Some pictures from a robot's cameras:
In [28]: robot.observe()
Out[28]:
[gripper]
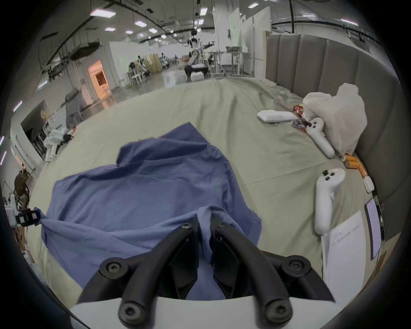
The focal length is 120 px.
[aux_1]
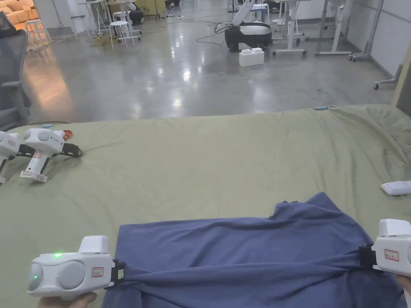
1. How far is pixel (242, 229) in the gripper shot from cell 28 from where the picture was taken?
0.5 feet.
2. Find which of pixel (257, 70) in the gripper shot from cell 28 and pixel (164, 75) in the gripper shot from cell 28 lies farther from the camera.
Pixel (164, 75) in the gripper shot from cell 28.
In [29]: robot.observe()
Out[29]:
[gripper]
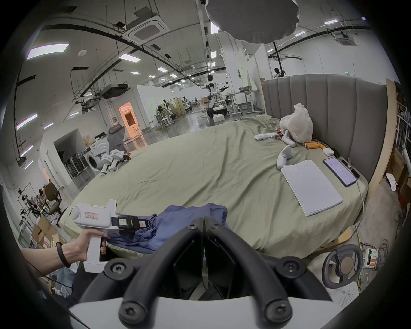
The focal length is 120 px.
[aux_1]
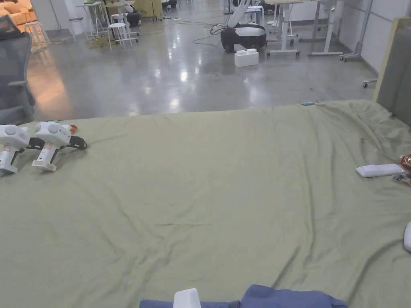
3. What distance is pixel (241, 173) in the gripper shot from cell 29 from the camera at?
1.5 feet.
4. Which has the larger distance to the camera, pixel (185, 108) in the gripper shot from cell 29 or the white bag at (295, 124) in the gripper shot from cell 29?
Pixel (185, 108) in the gripper shot from cell 29.
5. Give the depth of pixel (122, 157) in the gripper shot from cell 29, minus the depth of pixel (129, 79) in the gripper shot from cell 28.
-9.7 feet.
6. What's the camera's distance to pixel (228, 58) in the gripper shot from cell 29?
13.8 feet.
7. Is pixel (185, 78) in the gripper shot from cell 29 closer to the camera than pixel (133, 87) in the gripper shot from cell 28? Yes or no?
No.
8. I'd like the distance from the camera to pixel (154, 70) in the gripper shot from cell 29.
18.0 feet.
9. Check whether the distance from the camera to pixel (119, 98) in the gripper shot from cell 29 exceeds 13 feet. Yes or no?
Yes.
